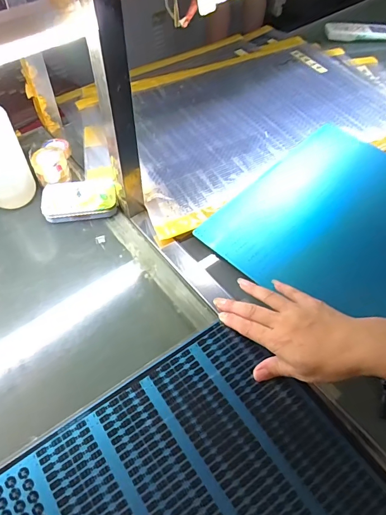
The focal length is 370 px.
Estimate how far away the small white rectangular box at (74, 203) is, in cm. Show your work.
Endpoints: (40, 205), (117, 196)
Real size ≈ 11.9 cm
Size in the image = √((117 - 40)² + (205 - 196)²) = 78 px
Depth = focal length · real size / size in the image = 370 · 11.9 / 78 = 56.4 cm
